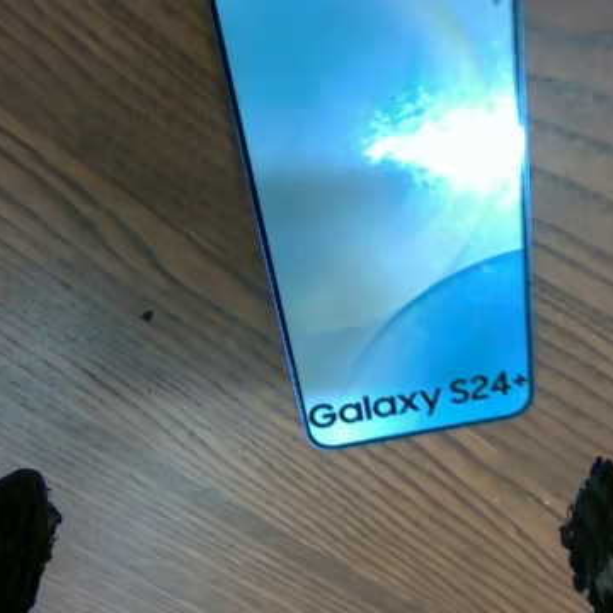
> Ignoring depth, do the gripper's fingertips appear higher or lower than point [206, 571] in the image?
higher
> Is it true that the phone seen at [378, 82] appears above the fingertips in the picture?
yes
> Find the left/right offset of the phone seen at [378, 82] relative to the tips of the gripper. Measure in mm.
right: 15 millimeters
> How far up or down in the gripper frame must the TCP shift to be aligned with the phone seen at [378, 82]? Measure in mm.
up: 62 millimeters
